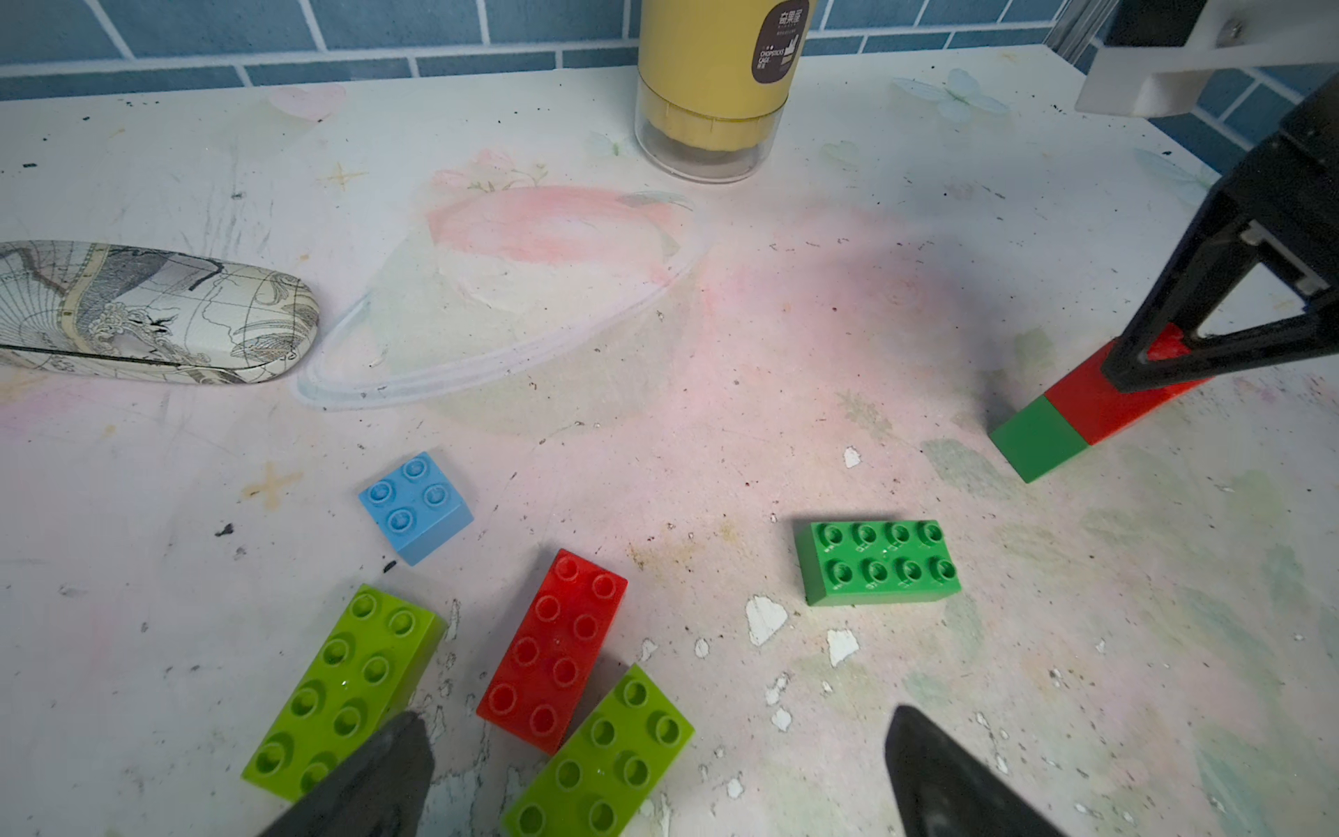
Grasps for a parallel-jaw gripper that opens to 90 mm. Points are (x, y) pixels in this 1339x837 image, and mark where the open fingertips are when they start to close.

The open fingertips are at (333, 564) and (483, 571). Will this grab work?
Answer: No

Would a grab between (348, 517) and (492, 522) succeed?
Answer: Yes

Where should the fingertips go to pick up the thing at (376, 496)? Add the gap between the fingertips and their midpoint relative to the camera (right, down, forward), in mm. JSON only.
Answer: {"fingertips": [[363, 554], [474, 473]], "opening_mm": 54, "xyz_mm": [-105, 27, 210]}

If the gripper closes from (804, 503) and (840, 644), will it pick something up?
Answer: Yes

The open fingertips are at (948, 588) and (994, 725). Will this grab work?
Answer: No

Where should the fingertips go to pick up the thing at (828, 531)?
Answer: [[854, 511], [885, 630]]

